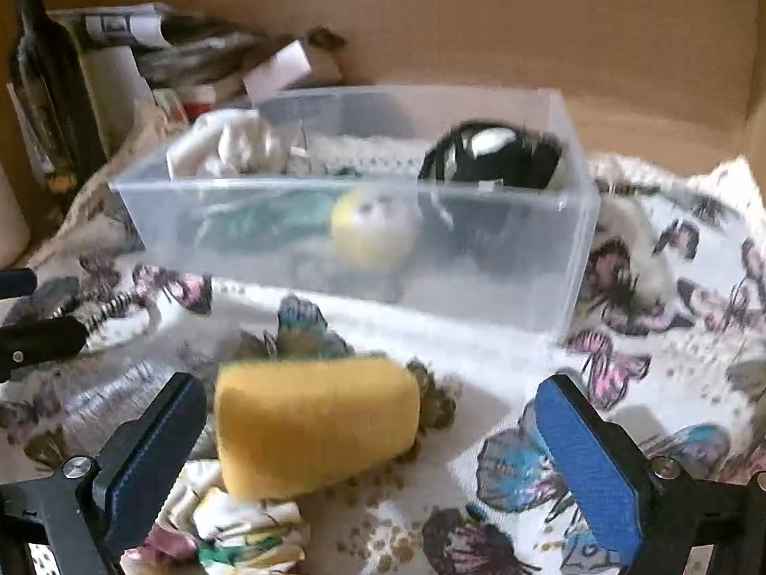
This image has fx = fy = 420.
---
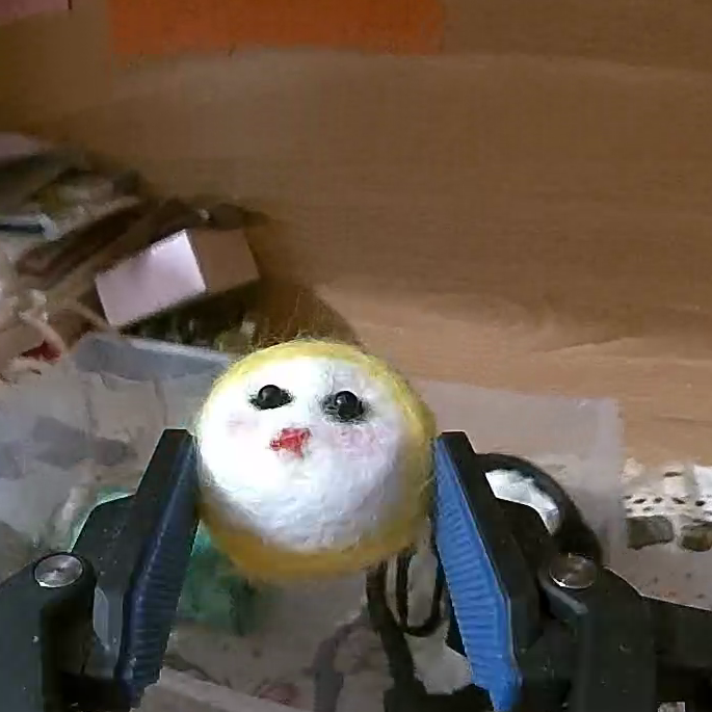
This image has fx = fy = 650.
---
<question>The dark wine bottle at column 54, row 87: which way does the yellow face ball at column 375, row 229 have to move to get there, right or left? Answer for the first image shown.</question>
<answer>left</answer>
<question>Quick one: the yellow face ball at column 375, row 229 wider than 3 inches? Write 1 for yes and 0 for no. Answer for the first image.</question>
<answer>0</answer>
